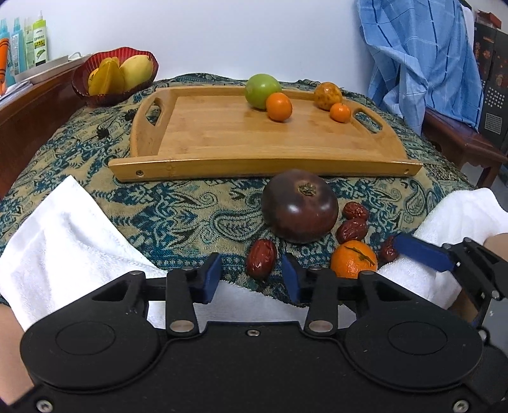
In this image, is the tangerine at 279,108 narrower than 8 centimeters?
yes

